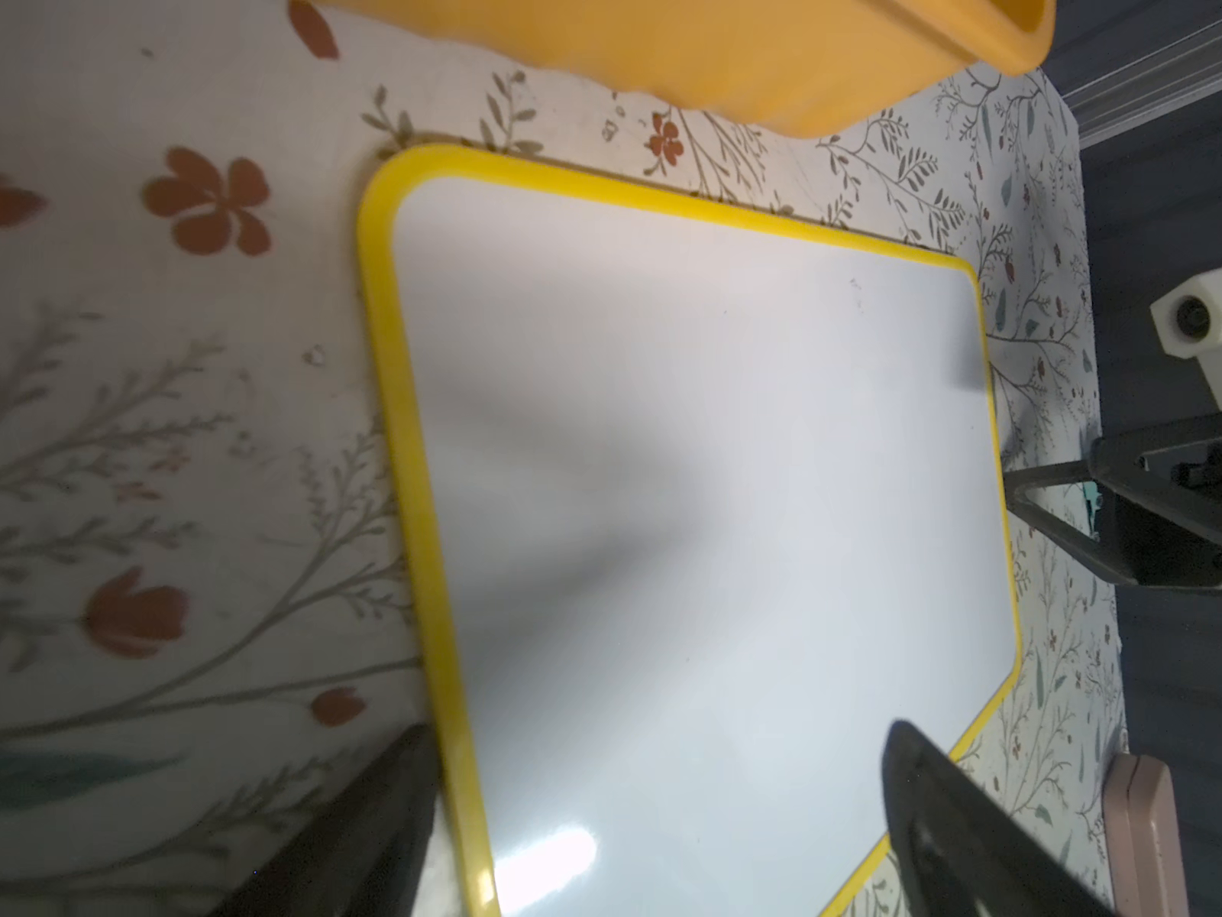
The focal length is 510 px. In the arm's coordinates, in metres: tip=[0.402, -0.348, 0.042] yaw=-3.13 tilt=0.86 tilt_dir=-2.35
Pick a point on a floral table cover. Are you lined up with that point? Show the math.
Floral table cover: pixel (169, 647)
Spot straight below the gripper: (574, 704)
Gap right in the image ≈ -0.070 m
Gap up in the image ≈ 0.023 m
Image right, in the arm's axes = (cos(yaw), sin(yaw)) = (cos(-3.13), sin(-3.13)) = (-1.000, -0.012)
Image up, in the arm's axes = (-sin(yaw), cos(yaw)) = (0.012, -1.000)
Move = gap right * image right + gap up * image up = -0.070 * (-1.000, -0.012) + 0.023 * (0.012, -1.000) = (0.070, -0.022) m
Goal = tip + move = (0.402, -0.348) + (0.070, -0.022) = (0.472, -0.370) m
Distance to move = sqrt(0.070^2 + (-0.022)^2) = 0.073 m
Lined up (within 0.02 m)? 0.073 >= 0.02, so no
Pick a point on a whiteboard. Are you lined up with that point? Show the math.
Whiteboard: pixel (688, 390)
Spot straight below the gripper: (574, 704)
Gap right in the image ≈ 0.034 m
Gap up in the image ≈ 0.073 m
Image right, in the arm's axes = (cos(yaw), sin(yaw)) = (cos(-3.13), sin(-3.13)) = (-1.000, -0.012)
Image up, in the arm's axes = (-sin(yaw), cos(yaw)) = (0.012, -1.000)
Move = gap right * image right + gap up * image up = 0.034 * (-1.000, -0.012) + 0.073 * (0.012, -1.000) = (-0.033, -0.073) m
Goal = tip + move = (0.402, -0.348) + (-0.033, -0.073) = (0.369, -0.421) m
Distance to move = sqrt((-0.033)^2 + (-0.073)^2) = 0.080 m
Lined up (within 0.02 m)? 0.080 >= 0.02, so no
